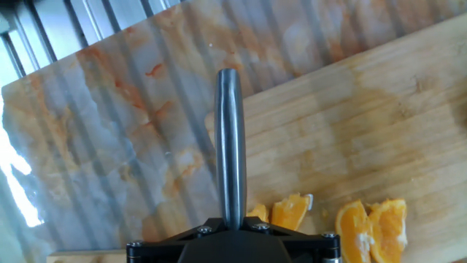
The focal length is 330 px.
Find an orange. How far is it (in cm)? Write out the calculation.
Pixel: (388, 215)
Endpoints: (372, 230), (405, 230)
Size in pixels = 405 − 372 = 33 px
True size ≈ 3.4 cm
Depth = focal length × true size / size in pixels = 330 × 3.4 / 33 = 34.0 cm
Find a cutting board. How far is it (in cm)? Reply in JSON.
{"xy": [355, 131], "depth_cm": 34.4}
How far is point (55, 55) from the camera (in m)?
0.372
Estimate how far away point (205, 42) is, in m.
0.360
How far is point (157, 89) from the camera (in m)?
0.368
